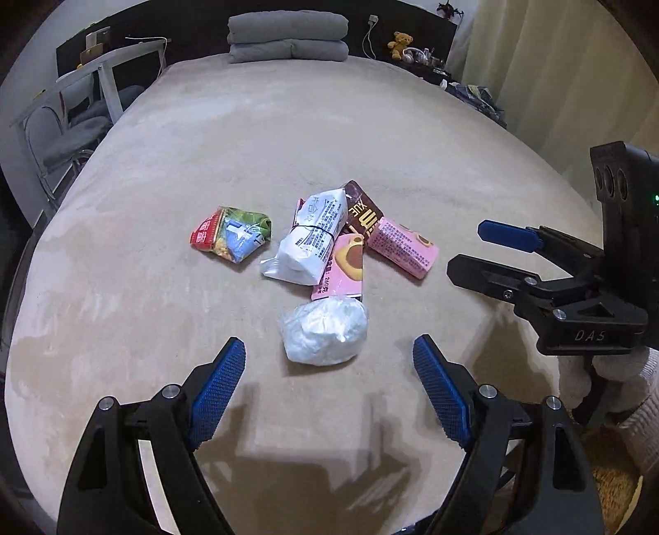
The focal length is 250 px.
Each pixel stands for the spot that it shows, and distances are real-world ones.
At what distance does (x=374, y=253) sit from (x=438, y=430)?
6.71 inches

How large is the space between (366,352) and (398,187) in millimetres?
215

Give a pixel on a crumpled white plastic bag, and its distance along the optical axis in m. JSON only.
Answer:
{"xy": [325, 331], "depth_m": 0.144}

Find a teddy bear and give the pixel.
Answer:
[401,43]

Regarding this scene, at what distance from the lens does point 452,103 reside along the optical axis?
2.670ft

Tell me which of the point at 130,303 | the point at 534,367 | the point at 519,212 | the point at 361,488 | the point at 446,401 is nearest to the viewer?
the point at 446,401

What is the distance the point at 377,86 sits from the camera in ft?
2.230

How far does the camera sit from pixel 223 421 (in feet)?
0.456

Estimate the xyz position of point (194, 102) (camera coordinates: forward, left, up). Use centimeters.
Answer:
(44.3, 33.1, 41.7)

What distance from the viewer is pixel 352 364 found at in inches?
7.06

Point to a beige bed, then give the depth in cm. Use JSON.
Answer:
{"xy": [205, 164], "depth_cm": 27.8}

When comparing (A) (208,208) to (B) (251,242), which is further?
(A) (208,208)

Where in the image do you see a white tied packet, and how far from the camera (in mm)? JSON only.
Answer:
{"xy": [307, 243], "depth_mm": 184}

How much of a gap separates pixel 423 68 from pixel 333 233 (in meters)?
1.932

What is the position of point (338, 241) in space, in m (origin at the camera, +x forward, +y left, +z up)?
(0.214, -0.006, 0.029)

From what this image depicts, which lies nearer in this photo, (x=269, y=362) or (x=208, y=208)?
(x=269, y=362)

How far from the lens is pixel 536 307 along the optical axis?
0.276 feet

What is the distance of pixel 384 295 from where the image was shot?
21.7 centimetres

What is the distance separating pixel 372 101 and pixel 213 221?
549 millimetres

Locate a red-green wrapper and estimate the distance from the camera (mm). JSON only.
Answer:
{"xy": [231, 234], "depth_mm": 198}

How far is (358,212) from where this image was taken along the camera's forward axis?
238 mm

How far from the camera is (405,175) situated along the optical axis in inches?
12.67

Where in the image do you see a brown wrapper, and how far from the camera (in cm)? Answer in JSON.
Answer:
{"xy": [365, 210], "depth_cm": 24.1}
